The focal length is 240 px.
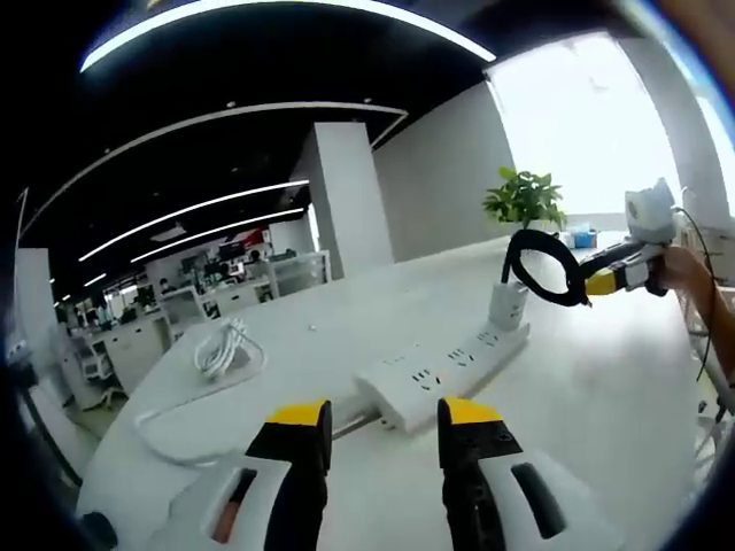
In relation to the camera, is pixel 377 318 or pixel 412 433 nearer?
pixel 412 433

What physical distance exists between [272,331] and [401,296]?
0.317m

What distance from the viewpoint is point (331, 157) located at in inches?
112.47

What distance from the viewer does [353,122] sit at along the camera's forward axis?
9.494ft

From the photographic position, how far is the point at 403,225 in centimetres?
368.1

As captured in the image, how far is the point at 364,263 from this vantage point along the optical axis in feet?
11.008

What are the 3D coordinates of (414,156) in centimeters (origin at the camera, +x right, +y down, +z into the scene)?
(50.5, -186.7, 306.2)

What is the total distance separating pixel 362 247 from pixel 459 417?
3.292 m

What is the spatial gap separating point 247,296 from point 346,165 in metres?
2.127

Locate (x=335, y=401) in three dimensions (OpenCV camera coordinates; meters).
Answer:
(-0.045, 0.120, 0.235)

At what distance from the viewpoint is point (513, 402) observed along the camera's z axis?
17.4cm

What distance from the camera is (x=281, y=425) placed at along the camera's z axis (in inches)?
3.16

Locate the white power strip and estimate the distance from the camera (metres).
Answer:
(442, 370), 0.207 metres

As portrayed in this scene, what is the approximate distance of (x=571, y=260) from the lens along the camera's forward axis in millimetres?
164

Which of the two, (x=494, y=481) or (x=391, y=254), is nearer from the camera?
(x=494, y=481)

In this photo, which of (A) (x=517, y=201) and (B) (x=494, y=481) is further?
(A) (x=517, y=201)

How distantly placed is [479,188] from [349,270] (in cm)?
195.9

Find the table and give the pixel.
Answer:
[597, 390]

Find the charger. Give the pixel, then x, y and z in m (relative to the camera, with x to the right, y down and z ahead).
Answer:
[503, 305], at (0.139, 0.020, 0.244)

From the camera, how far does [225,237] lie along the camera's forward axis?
173.98 inches
